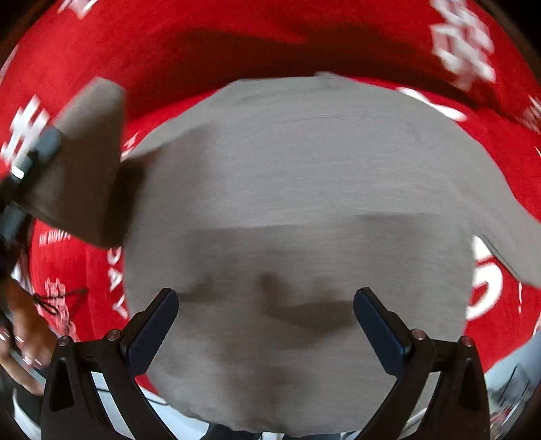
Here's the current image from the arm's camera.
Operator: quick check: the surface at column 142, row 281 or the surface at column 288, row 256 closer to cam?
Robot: the surface at column 288, row 256
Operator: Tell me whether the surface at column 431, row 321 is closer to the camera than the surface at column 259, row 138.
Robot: yes
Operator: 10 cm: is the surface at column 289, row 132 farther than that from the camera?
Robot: yes
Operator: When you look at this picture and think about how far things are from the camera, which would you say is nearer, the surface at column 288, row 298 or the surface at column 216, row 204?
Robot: the surface at column 288, row 298
